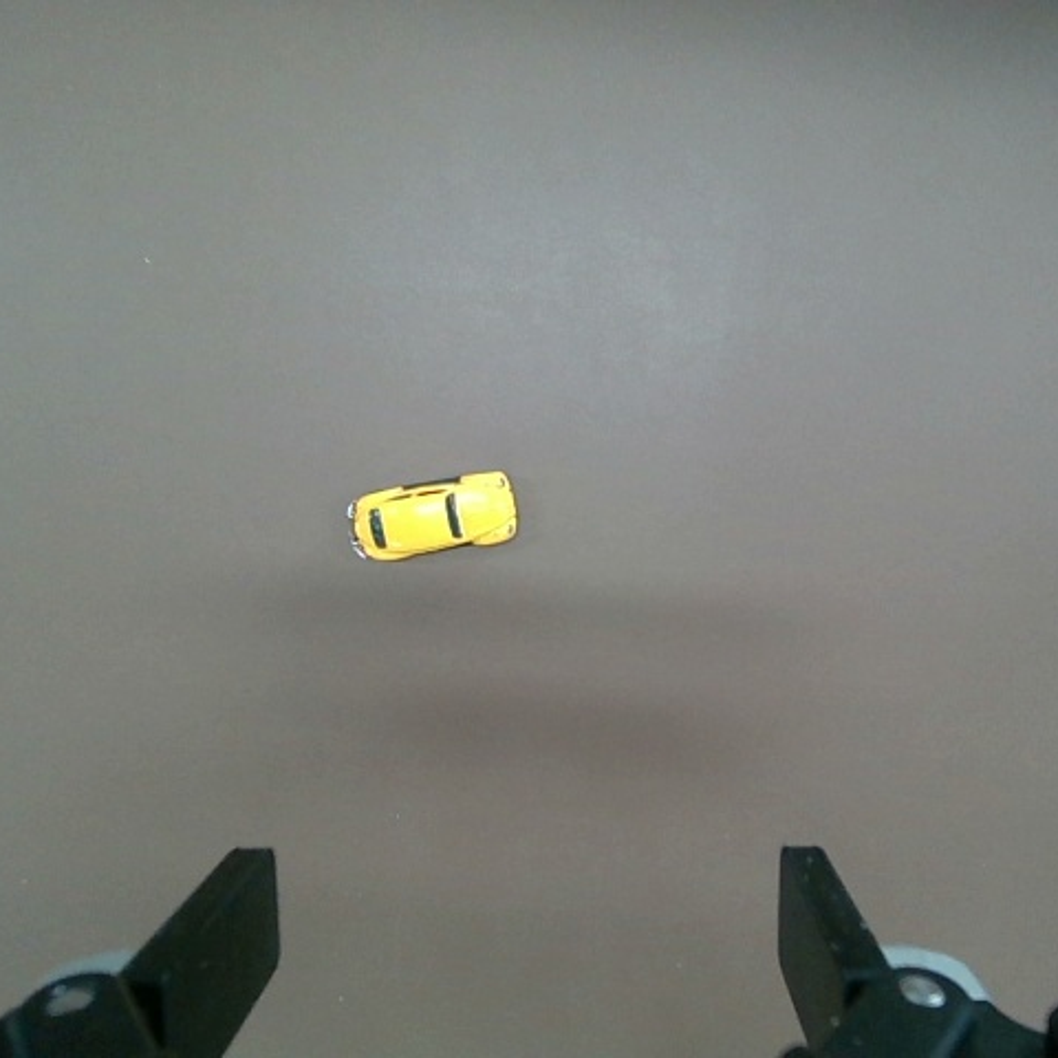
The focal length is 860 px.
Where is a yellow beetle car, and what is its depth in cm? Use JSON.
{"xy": [397, 523], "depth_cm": 54.0}
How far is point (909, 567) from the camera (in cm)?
58.3
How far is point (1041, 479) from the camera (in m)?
0.575
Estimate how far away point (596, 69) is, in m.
0.530
